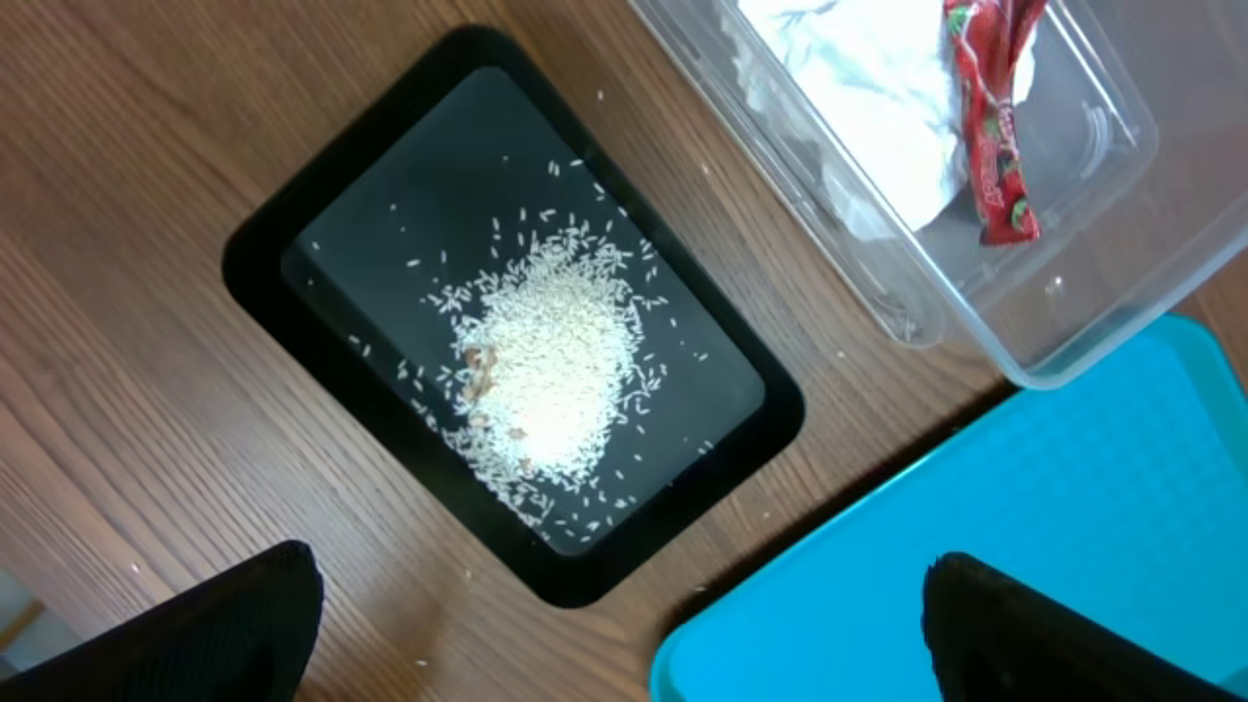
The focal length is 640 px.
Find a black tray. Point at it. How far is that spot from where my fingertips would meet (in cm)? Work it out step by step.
Where the fingertips would meet: at (622, 578), depth ≈ 9.5 cm
Black tray: at (400, 197), depth ≈ 34.5 cm
Forward = object depth − fingertip depth = 34.5 − 9.5 = 25.0 cm
Right of the fingertips ≈ -12.4 cm
Down from the fingertips ≈ -11.9 cm
Straight-line distance = √(forward² + right² + down²) = √(25.0² + (-12.4)² + (-11.9)²) = 30.3 cm
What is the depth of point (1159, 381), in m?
0.40
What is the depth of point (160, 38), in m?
0.32
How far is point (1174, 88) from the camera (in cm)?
35.9
